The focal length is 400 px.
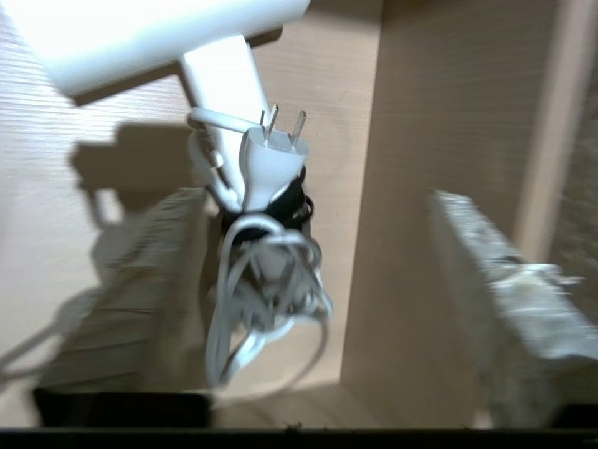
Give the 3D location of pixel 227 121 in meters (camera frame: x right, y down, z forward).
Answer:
(-0.037, -0.054, 0.210)

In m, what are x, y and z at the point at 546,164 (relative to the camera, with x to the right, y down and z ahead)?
(0.141, -0.034, 0.234)

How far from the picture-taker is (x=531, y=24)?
0.792 ft

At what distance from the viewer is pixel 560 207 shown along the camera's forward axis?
9.27 inches

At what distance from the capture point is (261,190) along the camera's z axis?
0.721 feet

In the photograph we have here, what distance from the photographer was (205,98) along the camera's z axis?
0.214 meters

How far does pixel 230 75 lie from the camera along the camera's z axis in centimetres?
21.4

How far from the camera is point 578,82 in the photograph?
0.721 feet

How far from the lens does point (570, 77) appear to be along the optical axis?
222mm

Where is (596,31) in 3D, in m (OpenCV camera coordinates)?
(0.155, -0.100, 0.215)

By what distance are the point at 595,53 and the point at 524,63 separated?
0.034m

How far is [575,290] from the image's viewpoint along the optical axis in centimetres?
23.2

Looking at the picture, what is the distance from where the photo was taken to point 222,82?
0.213 meters
